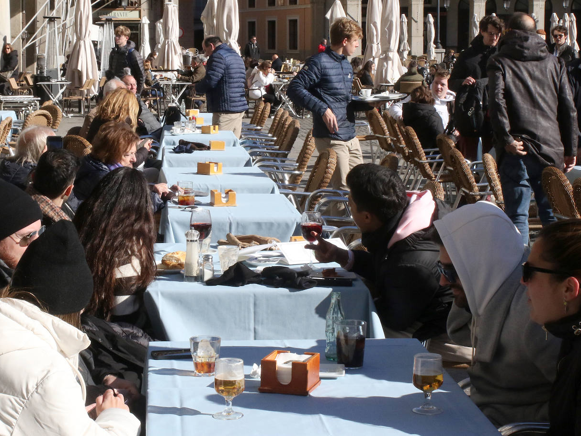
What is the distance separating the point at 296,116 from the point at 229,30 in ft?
20.4

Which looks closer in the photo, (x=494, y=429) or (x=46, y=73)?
(x=494, y=429)

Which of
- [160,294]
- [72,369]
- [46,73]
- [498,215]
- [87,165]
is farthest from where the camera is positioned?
[46,73]

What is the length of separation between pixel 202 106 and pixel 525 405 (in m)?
17.7

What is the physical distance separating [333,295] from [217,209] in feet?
7.52

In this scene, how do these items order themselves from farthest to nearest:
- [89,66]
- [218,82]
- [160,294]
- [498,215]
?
[89,66], [218,82], [160,294], [498,215]

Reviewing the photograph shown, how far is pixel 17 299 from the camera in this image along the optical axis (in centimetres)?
199

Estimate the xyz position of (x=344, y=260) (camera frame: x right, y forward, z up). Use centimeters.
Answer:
(25, 378, -20)

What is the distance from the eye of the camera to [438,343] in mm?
3556

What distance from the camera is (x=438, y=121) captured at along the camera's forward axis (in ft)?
30.5

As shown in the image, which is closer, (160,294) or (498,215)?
(498,215)

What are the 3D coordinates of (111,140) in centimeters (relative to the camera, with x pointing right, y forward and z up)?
(-118, 530, 51)

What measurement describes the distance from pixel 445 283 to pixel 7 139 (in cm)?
926

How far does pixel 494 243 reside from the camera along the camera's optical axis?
2630 mm

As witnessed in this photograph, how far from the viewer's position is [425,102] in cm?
928

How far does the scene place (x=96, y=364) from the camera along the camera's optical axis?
10.2ft

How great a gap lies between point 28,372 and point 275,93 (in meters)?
20.4

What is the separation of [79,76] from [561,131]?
463 inches

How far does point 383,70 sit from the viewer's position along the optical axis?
1575 cm

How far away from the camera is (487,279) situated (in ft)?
8.53

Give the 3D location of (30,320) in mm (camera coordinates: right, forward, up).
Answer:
(-608, 1888, -239)

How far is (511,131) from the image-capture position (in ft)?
18.7

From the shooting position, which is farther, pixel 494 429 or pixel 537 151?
pixel 537 151
